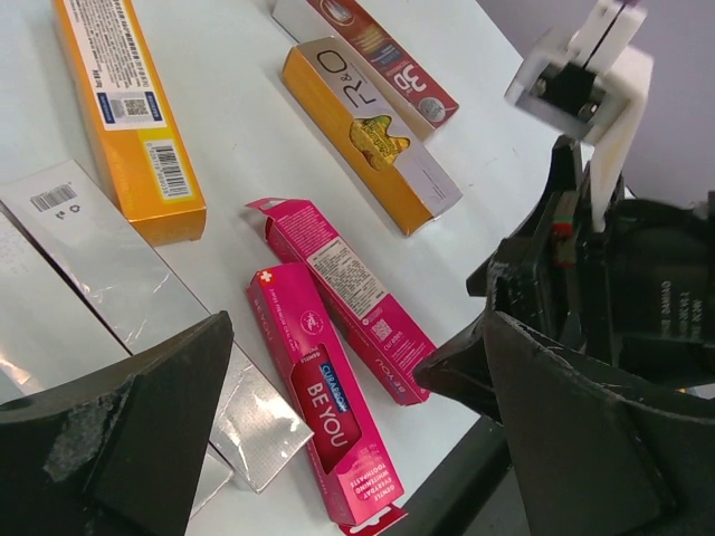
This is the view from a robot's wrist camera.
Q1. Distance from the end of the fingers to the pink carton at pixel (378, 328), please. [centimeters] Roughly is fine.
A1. Roughly 15 cm

